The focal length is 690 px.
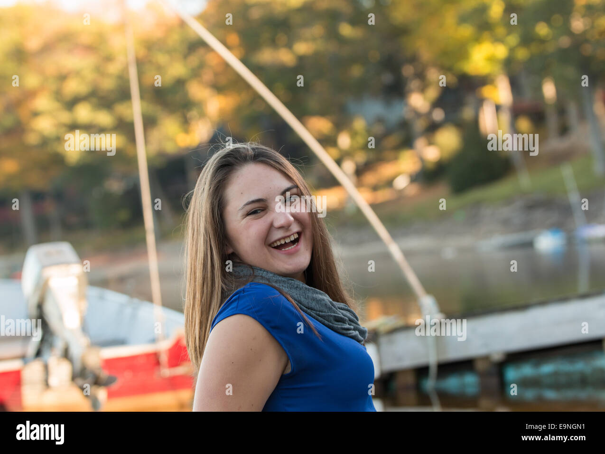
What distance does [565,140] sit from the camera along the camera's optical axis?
3139 centimetres

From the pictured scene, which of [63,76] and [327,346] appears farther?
[63,76]

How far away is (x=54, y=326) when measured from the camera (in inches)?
305

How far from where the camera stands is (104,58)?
33352 millimetres

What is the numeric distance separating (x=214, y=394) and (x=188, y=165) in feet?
129

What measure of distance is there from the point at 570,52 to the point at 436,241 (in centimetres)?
889

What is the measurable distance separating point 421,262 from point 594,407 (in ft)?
54.3

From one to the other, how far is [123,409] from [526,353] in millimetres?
5205

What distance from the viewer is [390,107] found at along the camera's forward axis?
38.0 m

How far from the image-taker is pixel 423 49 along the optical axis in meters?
32.5

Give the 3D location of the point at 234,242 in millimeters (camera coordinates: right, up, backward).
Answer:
(-168, -39, -1696)

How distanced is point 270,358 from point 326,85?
3267 centimetres

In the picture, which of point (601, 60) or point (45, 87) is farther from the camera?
point (45, 87)

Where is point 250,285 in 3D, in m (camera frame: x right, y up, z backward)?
(-0.12, -0.13, -1.53)

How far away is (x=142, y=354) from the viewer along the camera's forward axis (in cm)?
867

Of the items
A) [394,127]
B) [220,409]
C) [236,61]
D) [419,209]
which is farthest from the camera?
[394,127]

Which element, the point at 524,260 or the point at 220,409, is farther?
the point at 524,260

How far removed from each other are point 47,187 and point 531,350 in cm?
3265

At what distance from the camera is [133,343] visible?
949 centimetres

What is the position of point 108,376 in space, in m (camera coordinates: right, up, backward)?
(-2.35, -1.81, -8.31)

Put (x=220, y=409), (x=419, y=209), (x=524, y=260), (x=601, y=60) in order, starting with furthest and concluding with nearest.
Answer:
(x=419, y=209) → (x=601, y=60) → (x=524, y=260) → (x=220, y=409)

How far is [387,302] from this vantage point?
1657 cm
